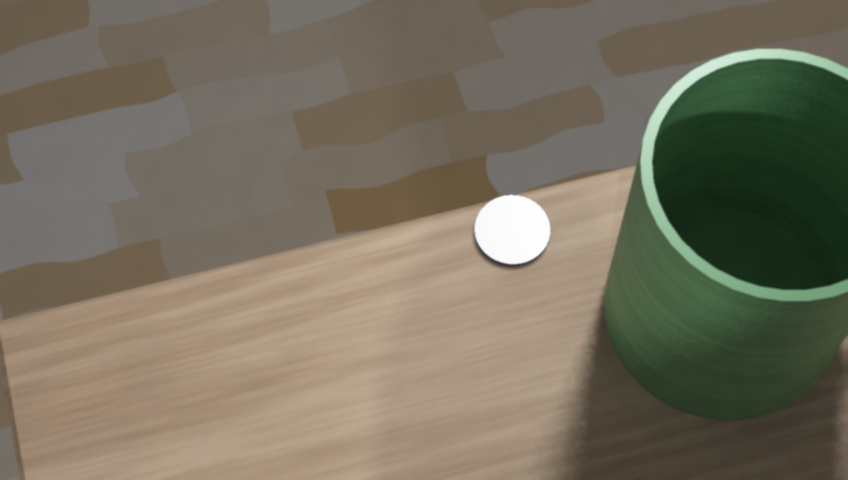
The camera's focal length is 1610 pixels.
Which sits closer to the camera, pixel (x=832, y=54) or pixel (x=702, y=416), in this frame?
Answer: Pixel (x=702, y=416)
Which is nearest the camera out of pixel (x=94, y=250) and the coin seen at (x=512, y=230)?
Answer: The coin seen at (x=512, y=230)
Please compute the straight-line distance between the coin seen at (x=512, y=230) and pixel (x=724, y=205).
Answer: Around 6.8 cm
Pixel (x=168, y=61) vs pixel (x=785, y=322): is the first one nearer the camera? True or false?
Answer: False
What distance separates pixel (x=724, y=205) from the camera?
Answer: Around 51.5 cm
Would you say pixel (x=203, y=192) sits under 400 cm away from the camera? True or false?
Answer: True
